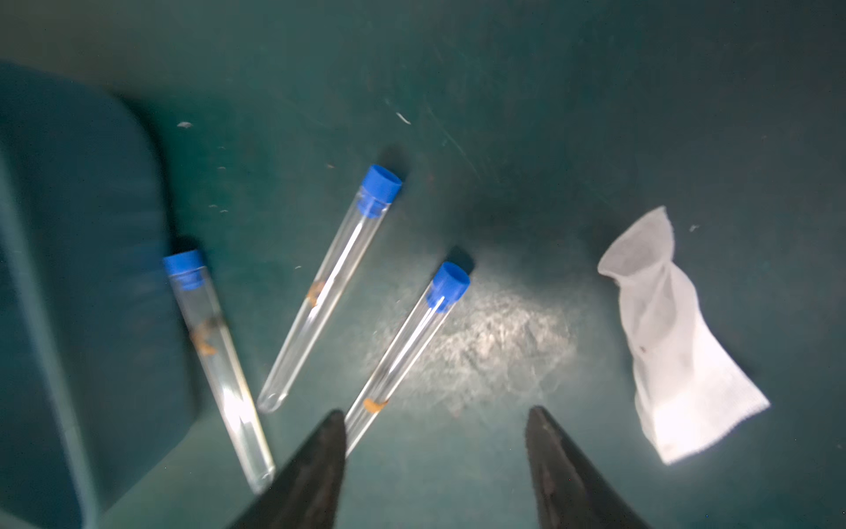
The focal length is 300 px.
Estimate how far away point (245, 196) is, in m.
0.166
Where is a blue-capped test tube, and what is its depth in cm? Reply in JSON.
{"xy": [380, 186], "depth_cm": 13.4}
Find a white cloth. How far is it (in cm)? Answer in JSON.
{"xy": [697, 395], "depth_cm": 12.8}
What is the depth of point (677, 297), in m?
0.124
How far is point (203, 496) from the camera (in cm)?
24.3
